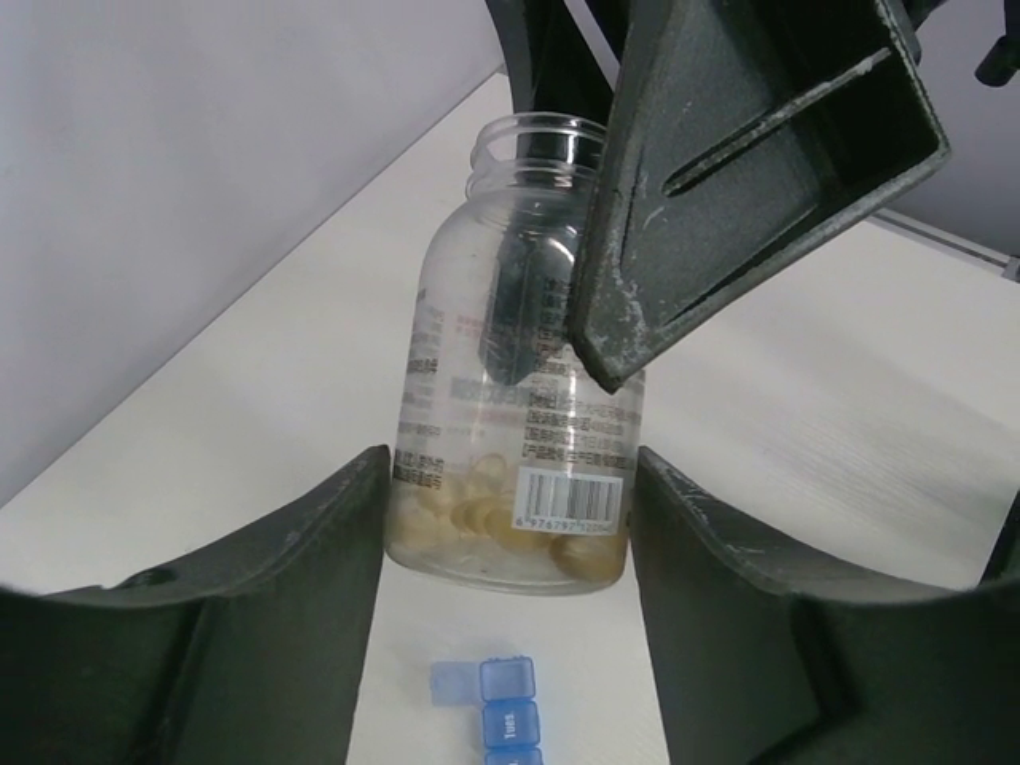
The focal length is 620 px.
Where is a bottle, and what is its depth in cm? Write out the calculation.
Position in the image: (515, 455)
Edge pixels: (500, 588), (553, 114)
Apparent size = sqrt((553 - 500)^2 + (588 - 114)^2) = 477 px
Actual size ≈ 10.0 cm
Distance = focal length * actual size / apparent size = 620 * 10.0 / 477 = 13.0 cm
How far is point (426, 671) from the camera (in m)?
0.467
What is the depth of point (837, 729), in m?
0.057
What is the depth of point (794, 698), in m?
0.061
